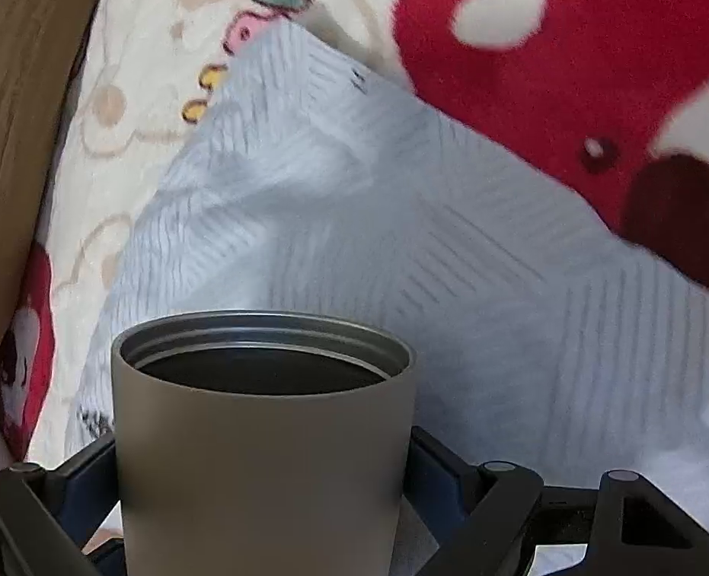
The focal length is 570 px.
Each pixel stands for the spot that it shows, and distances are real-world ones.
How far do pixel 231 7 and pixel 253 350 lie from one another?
0.199 m

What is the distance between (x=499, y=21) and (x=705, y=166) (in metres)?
0.086

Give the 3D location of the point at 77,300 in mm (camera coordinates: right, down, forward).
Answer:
(-177, 7, 335)

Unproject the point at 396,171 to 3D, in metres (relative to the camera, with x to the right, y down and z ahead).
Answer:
(0.015, -0.040, 0.195)

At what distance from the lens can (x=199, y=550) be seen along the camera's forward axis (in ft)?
0.314

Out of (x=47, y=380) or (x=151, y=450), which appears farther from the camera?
(x=47, y=380)

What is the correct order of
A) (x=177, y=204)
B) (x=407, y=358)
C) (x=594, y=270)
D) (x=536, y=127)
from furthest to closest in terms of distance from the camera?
(x=177, y=204)
(x=536, y=127)
(x=594, y=270)
(x=407, y=358)

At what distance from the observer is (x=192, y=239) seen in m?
0.237

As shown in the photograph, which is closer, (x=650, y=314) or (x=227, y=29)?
(x=650, y=314)

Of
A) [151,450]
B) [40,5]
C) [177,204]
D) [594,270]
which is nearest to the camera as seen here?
[151,450]

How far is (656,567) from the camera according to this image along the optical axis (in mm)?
61

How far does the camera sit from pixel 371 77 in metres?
0.203

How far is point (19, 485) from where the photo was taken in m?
0.079

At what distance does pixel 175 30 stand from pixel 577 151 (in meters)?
0.227

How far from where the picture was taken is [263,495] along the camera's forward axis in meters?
0.094

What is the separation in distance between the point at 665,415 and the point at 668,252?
4.7 cm

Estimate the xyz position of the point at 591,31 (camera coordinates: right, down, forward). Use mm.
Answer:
(80, -83, 161)

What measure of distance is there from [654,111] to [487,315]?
3.25 inches

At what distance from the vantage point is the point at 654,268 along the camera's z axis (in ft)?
0.480

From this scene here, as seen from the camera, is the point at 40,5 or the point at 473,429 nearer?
the point at 473,429

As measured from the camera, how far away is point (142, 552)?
0.101m

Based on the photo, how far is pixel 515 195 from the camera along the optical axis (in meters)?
0.172
